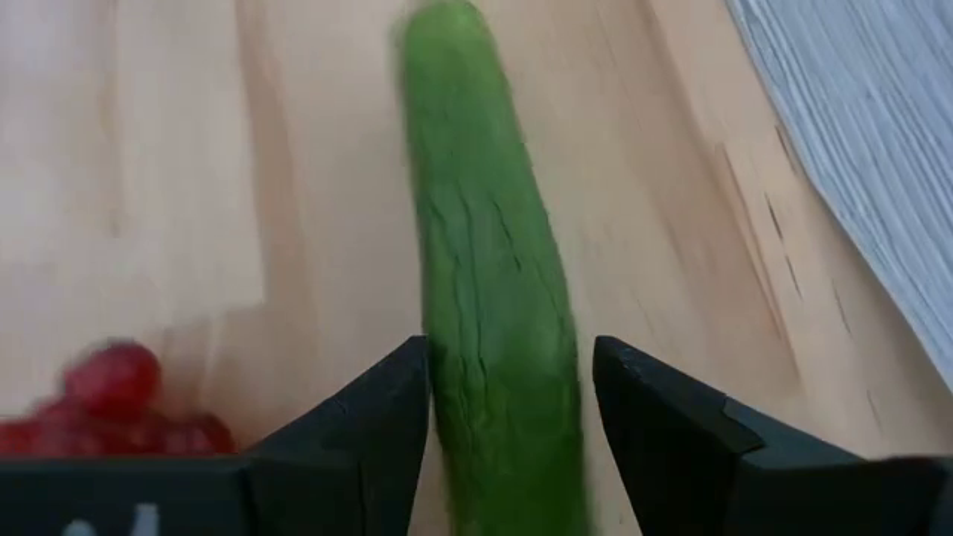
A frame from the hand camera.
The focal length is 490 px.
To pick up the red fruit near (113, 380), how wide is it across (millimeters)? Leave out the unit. 17
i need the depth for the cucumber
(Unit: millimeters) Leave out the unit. 110
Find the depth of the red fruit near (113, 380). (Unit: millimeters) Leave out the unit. 112
